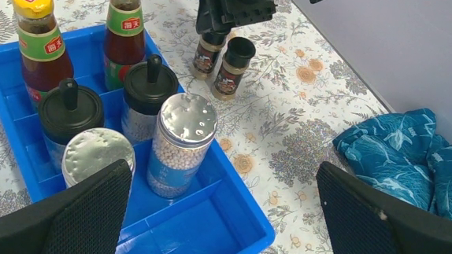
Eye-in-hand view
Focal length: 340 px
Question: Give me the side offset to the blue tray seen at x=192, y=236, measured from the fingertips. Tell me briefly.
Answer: Approximately 4.4cm to the left.

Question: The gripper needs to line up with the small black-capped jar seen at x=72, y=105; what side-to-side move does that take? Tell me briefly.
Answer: About 15.3cm to the left.

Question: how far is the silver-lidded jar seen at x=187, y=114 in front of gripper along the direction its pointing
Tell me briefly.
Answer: 13.6cm forward.

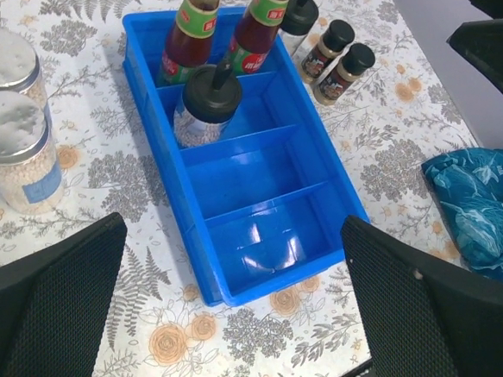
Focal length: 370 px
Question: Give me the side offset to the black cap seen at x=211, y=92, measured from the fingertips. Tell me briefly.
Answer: Approximately 2.7cm to the left.

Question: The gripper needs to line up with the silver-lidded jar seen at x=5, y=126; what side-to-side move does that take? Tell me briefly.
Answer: About 17.2cm to the left.

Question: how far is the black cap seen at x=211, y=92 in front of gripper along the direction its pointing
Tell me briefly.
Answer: 23.0cm forward.

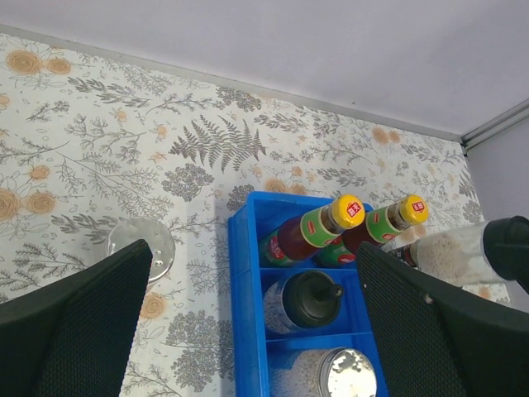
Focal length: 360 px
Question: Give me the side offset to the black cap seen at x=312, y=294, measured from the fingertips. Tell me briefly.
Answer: Approximately 5.9cm to the right.

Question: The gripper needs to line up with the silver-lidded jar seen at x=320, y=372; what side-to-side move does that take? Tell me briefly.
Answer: About 5.7cm to the right.

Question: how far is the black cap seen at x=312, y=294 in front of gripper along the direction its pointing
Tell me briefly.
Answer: 8.7cm forward.

